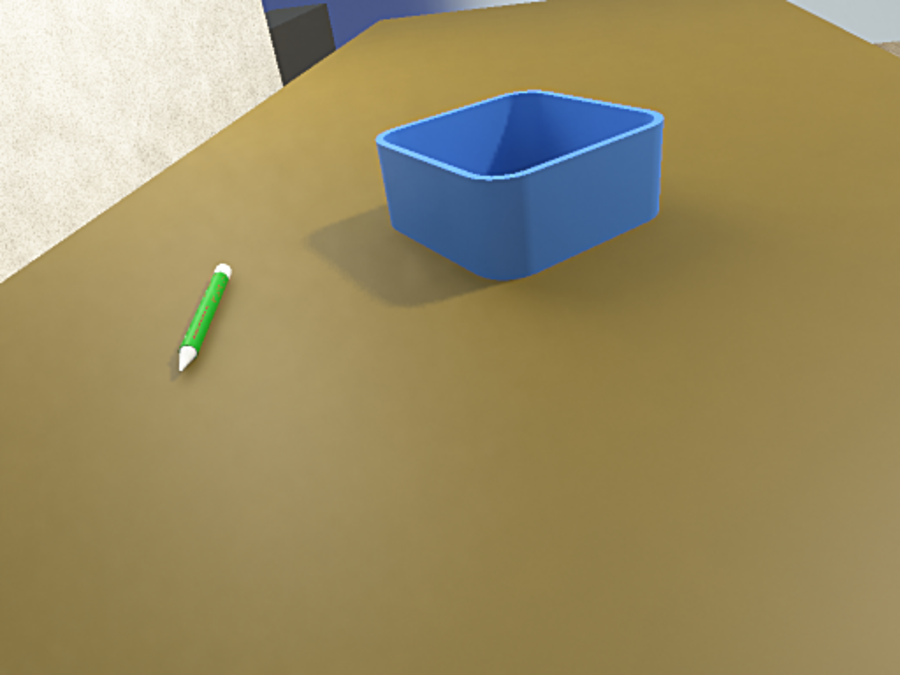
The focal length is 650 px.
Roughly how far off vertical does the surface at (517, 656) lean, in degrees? 90 deg
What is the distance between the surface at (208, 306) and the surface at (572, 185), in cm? 24.7 cm
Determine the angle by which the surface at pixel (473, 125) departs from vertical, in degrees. 0 deg
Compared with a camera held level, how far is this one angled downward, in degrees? 33 deg
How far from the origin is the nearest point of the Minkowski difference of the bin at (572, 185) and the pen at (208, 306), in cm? 12.8 cm
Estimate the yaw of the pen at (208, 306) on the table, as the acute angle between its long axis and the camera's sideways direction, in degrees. 85 deg
